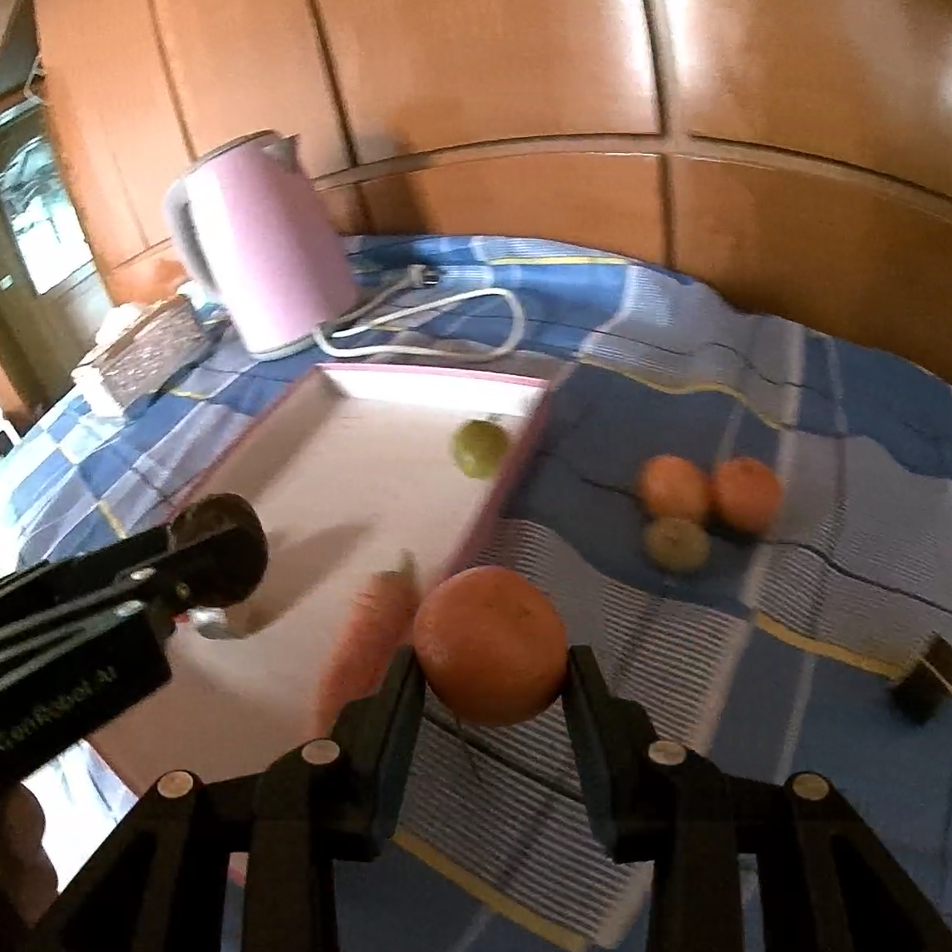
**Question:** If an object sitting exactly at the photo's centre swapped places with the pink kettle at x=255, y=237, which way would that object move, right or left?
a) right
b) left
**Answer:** b

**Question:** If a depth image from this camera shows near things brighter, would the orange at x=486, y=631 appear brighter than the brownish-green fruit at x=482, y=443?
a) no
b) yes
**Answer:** b

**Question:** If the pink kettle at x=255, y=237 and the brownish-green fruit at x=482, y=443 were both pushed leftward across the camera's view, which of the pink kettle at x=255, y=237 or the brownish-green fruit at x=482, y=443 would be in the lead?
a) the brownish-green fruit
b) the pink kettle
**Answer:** b

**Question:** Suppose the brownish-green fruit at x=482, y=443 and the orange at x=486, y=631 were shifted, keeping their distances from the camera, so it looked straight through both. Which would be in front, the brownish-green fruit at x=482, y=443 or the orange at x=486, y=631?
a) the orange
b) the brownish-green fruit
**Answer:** a

